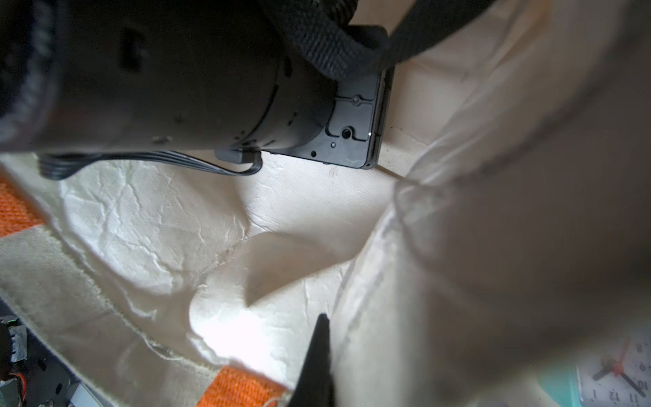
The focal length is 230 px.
**Question:** What's the z-distance of point (x=318, y=366) from the camera?
**Answer:** About 6.9 centimeters

**Question:** what depth is point (x=378, y=109) at
**Answer:** About 13.0 centimeters

**Question:** I need to know: is point (x=566, y=381) nearer the camera than point (x=353, y=143) is?
**Answer:** No

**Question:** Tell me the distance from the viewpoint to point (x=300, y=207).
**Answer:** About 22.3 centimeters

**Question:** Which is closest to the camera between point (x=351, y=393) and point (x=331, y=138)?
**Answer:** Point (x=351, y=393)

